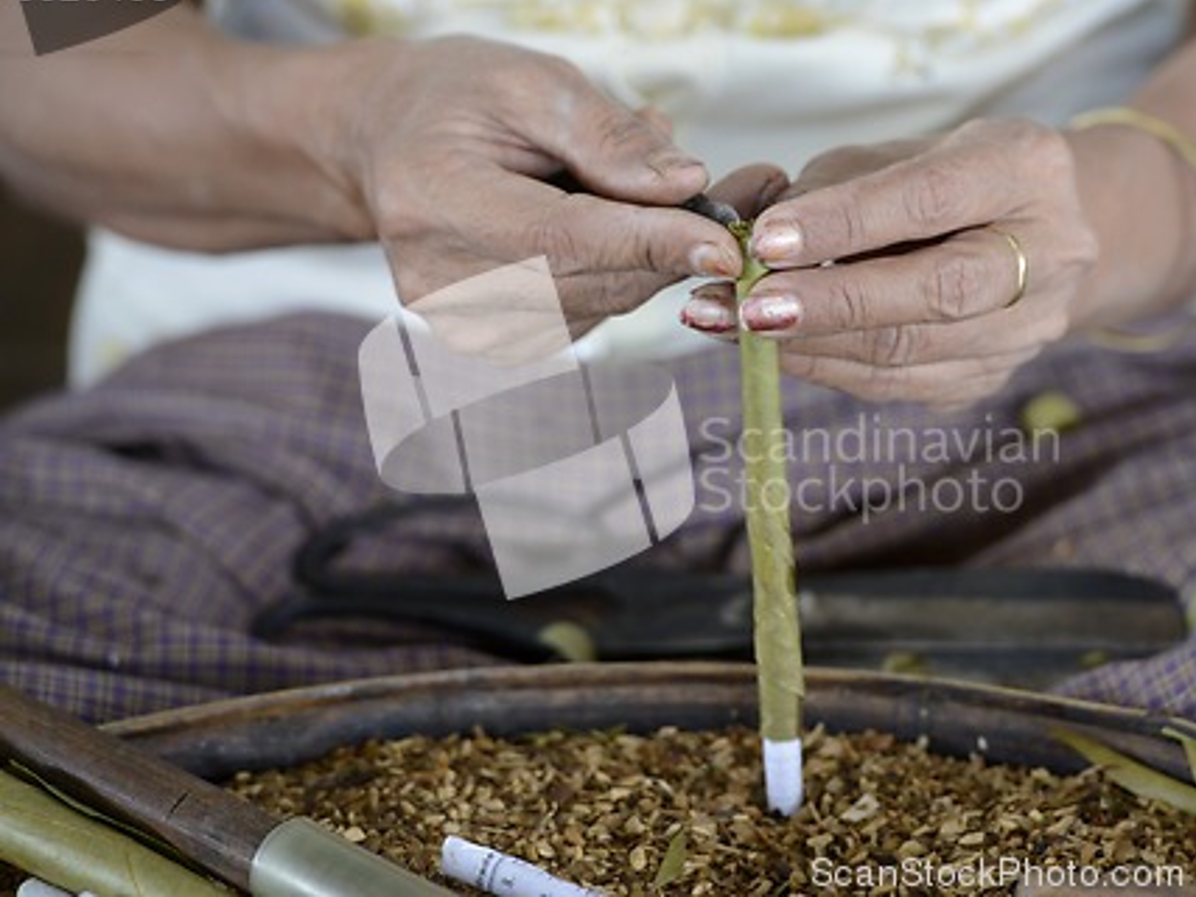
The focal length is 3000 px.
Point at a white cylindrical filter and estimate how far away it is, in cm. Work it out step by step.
Pixel: (502, 873)
Opposite edges: (443, 856), (606, 895)
Size in pixels = sqrt((606 - 443)^2 + (895 - 856)^2) = 168 px
Actual size: about 3.7 cm
Distance from the camera = focal length * actual size / size in pixels = 3000 * 3.7 / 168 = 66.1 cm
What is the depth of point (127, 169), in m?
0.89
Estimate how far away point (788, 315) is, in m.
0.68
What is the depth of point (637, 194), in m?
0.70
